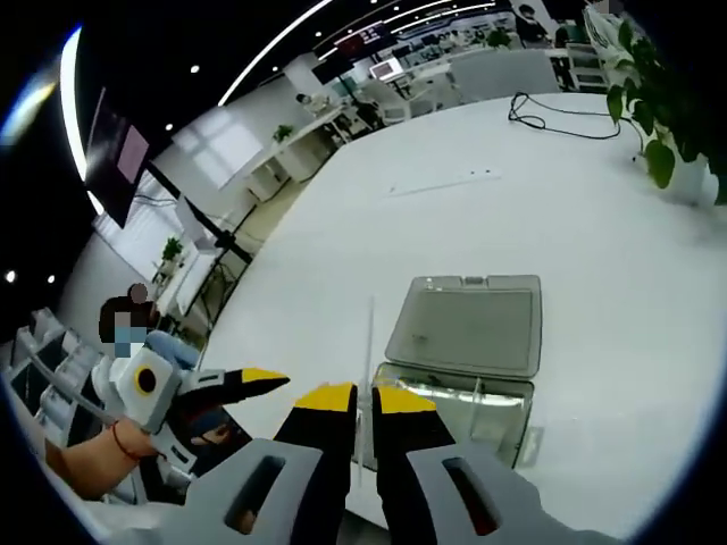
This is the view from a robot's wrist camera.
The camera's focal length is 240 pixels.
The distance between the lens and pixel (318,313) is 41.5 cm.
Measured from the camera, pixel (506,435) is 16.3 cm away.
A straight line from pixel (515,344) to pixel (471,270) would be 13.1 cm long.
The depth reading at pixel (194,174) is 367.3 cm.
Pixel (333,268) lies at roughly 47.4 cm from the camera.
